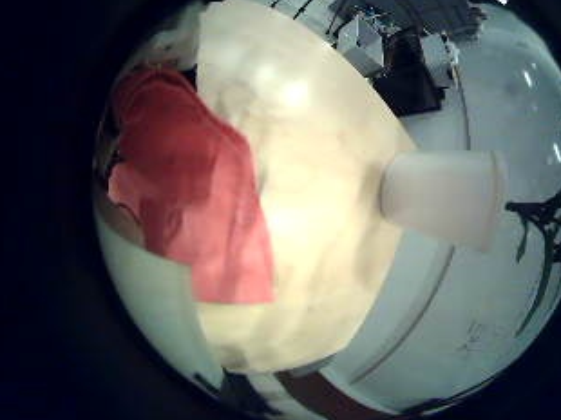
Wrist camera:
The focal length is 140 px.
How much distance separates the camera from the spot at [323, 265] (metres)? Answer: Its depth is about 0.201 m.
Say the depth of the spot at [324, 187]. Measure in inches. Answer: It's about 6.5 in away.
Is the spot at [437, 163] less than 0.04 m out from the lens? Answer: no
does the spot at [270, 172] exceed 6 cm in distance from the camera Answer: yes
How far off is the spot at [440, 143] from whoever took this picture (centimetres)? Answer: It's 34.6 cm away.
